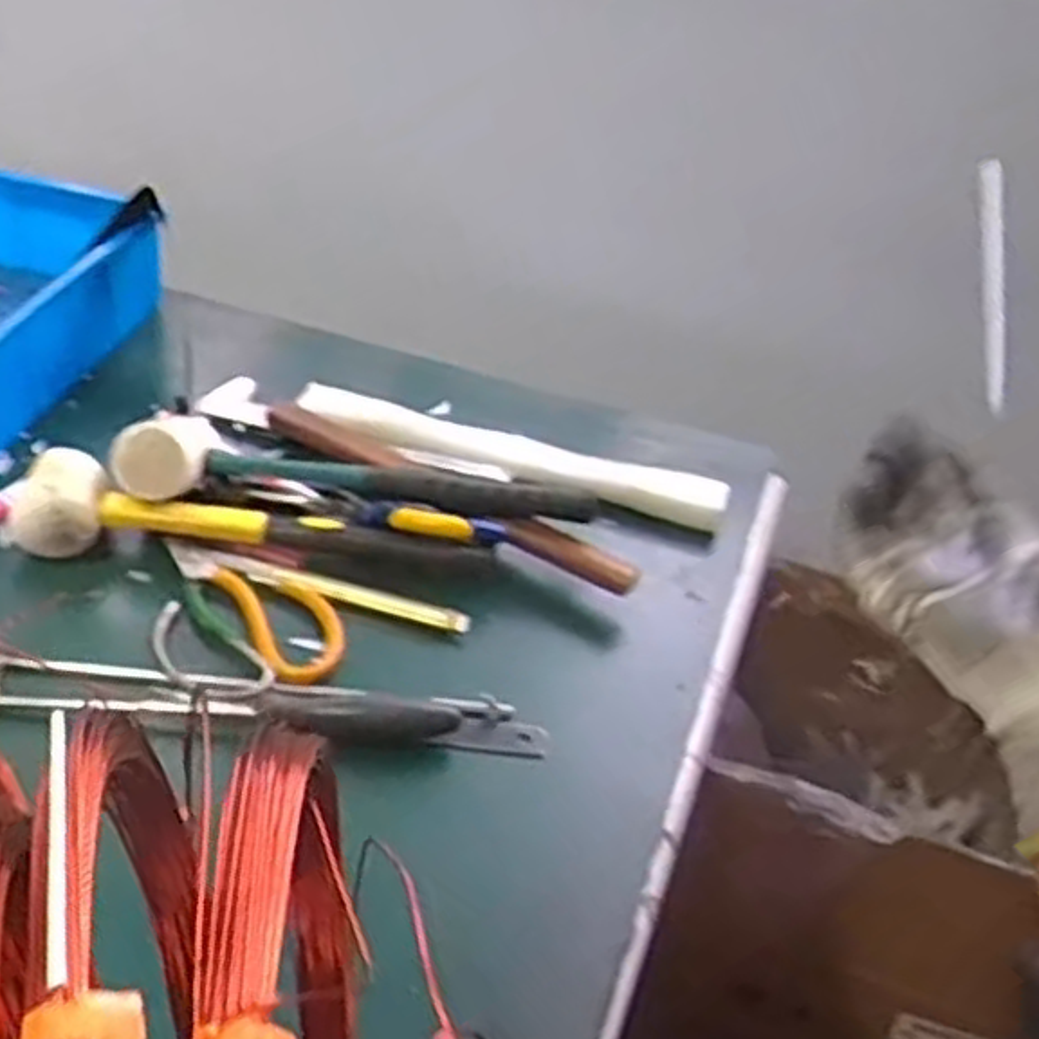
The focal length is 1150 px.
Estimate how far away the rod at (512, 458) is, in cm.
77.7
